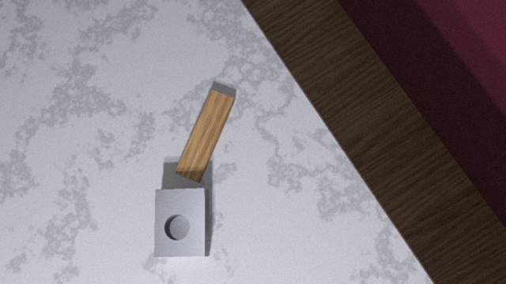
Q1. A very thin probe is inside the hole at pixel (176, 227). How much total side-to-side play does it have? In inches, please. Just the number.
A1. 1.1

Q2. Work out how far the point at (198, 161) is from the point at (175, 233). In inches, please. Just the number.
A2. 3.2

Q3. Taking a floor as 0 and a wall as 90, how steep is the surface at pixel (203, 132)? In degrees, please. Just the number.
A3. 0

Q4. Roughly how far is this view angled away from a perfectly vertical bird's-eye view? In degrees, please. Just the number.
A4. 13

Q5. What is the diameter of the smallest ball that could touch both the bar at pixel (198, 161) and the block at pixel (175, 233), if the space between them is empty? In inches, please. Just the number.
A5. 0.3

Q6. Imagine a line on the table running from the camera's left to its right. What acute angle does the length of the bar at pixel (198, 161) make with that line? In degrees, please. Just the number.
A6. 68

